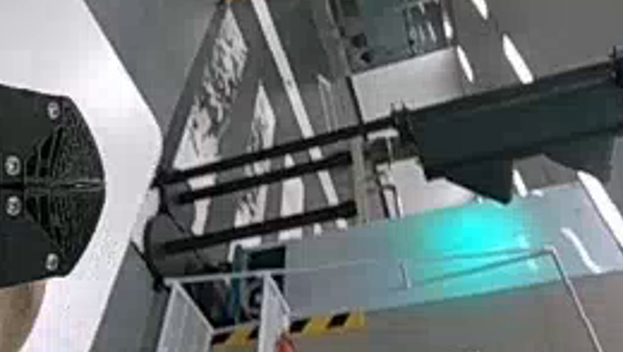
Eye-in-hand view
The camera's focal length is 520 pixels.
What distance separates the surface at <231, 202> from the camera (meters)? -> 3.291 m
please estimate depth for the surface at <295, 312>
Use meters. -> 2.389 m
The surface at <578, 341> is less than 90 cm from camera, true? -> no
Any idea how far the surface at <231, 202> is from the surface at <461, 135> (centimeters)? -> 174.0 cm
